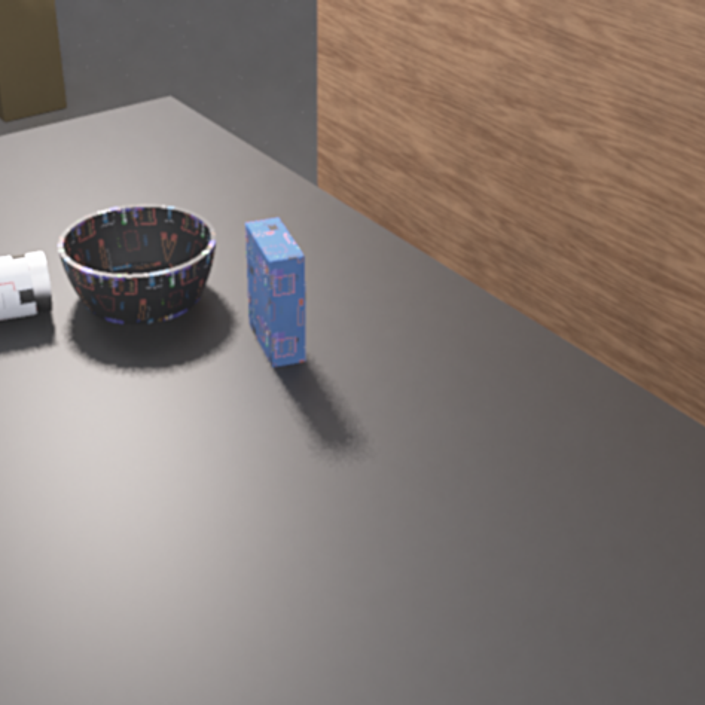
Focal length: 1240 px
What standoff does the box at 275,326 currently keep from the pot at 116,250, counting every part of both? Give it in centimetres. 4.6
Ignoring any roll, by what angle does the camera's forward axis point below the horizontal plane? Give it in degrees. 33
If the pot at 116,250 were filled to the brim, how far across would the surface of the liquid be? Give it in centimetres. 13.6
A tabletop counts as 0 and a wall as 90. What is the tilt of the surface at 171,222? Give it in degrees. 81
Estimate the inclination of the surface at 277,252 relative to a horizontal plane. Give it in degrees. 1
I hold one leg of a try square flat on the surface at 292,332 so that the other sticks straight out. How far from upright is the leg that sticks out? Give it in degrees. 90
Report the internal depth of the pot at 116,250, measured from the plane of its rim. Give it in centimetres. 5.3
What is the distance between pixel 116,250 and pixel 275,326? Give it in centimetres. 24.2
